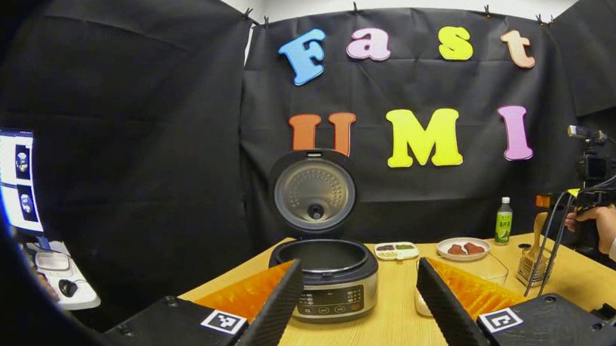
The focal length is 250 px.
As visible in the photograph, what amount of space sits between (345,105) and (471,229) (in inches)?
34.46

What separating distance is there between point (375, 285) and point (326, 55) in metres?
1.133

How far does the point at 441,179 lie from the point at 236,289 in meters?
1.021

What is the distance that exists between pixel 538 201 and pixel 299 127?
995mm

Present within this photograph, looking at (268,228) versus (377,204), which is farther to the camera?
(268,228)

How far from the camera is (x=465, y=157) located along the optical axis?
884 millimetres

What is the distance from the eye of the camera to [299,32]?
43.83 inches

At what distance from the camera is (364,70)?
1.030 metres

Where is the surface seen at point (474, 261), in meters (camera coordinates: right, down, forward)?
(0.493, 0.330, 0.573)

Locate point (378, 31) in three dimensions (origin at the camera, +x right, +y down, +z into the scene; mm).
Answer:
(312, -815, 989)

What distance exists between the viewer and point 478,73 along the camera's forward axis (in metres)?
0.838

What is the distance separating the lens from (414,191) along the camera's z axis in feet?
3.182

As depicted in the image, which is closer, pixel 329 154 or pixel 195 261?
pixel 329 154

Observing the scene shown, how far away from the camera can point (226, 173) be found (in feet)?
3.649

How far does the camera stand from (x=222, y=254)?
41.63 inches

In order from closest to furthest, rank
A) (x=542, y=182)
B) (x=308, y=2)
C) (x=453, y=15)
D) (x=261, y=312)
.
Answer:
1. (x=261, y=312)
2. (x=542, y=182)
3. (x=453, y=15)
4. (x=308, y=2)

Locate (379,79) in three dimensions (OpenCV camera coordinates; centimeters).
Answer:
(31.8, -49.4, 101.1)

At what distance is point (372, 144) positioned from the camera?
3.383 ft

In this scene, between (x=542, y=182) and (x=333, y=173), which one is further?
(x=542, y=182)

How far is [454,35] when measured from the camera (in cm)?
85.3

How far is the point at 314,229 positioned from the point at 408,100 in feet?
2.604

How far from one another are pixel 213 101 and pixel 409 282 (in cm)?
110.5

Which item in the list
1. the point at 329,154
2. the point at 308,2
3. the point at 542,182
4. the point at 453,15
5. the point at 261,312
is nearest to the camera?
the point at 261,312
